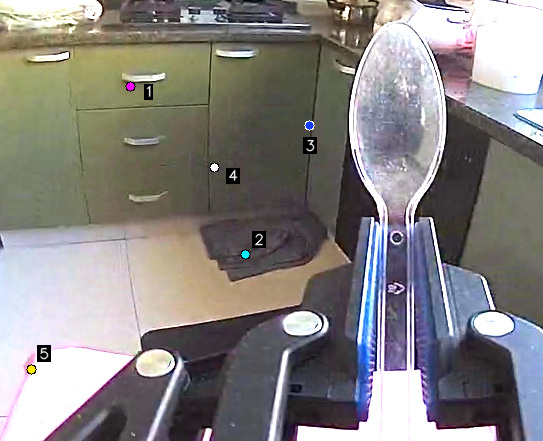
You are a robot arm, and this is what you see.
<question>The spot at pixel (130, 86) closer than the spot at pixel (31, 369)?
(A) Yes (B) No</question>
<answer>B</answer>
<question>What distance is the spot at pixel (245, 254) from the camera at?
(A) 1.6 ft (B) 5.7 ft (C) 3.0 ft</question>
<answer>B</answer>
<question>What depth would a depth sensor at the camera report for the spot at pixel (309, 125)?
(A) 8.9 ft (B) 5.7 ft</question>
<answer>B</answer>
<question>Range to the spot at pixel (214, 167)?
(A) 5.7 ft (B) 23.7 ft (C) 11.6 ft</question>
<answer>A</answer>
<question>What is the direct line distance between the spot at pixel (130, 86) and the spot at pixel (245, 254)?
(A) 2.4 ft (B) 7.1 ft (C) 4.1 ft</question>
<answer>A</answer>
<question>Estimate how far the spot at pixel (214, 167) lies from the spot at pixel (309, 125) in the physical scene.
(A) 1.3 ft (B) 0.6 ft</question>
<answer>A</answer>
